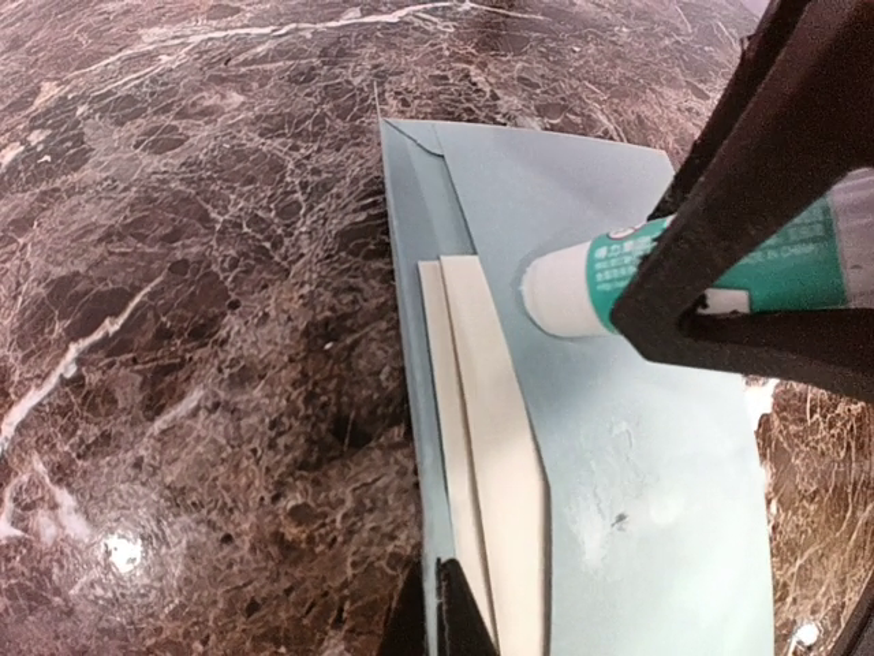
Q1. Which way should the camera turn, left or right, for the envelope at (660, 556) to leave the frame before whatever is at the centre of the current view does?
A1. left

Q2. Which direction, right or left, would the green-and-white glue stick at (814, 265) travel in this view if relocated to the gripper's other side?
A2. left

Q3. If the camera were level and pointing due south, would the envelope at (660, 556) be toward the west or east?
A3. west

Q4. Taking the top-left corner as the origin, which would have the maximum y pixel coordinate, the envelope at (660, 556) or the green-and-white glue stick at (814, 265)?
A4. the envelope

